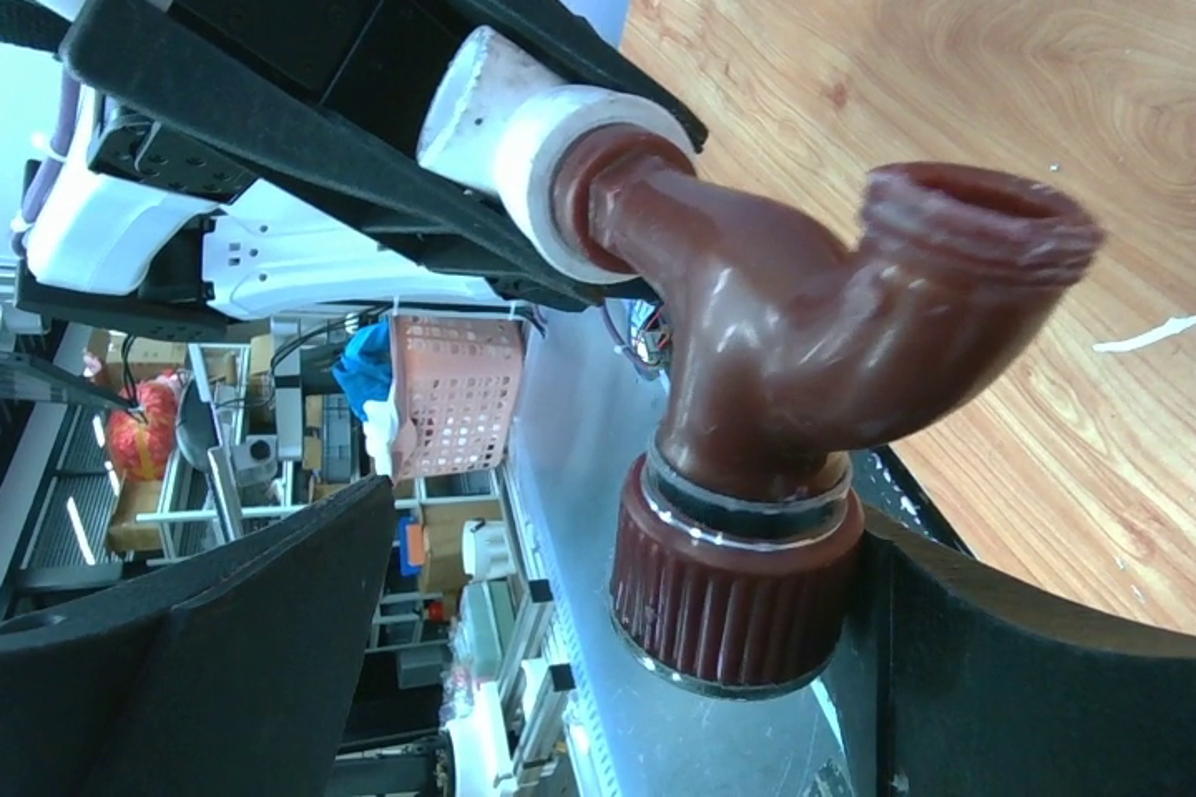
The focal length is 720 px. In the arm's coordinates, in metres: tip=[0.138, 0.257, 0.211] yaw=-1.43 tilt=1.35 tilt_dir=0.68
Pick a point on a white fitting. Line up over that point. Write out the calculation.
White fitting: pixel (495, 75)
Going straight down, the gripper lands at: (1164, 486)
Error right in the image ≈ 0.000 m
Error up in the image ≈ 0.087 m
Image right, in the arm's axes = (cos(yaw), sin(yaw)) = (cos(-1.43), sin(-1.43)) = (0.140, -0.990)
Image up, in the arm's axes = (-sin(yaw), cos(yaw)) = (0.990, 0.140)
Move = error right × image right + error up × image up = 0.000 × (0.140, -0.990) + 0.087 × (0.990, 0.140) = (0.086, 0.012) m
New position = tip + move = (0.138, 0.257) + (0.086, 0.012) = (0.224, 0.269) m
Distance to move = √(0.086² + 0.012²) = 0.087 m
Lined up already (within 0.02 m)? 0.087 ≥ 0.02, so no
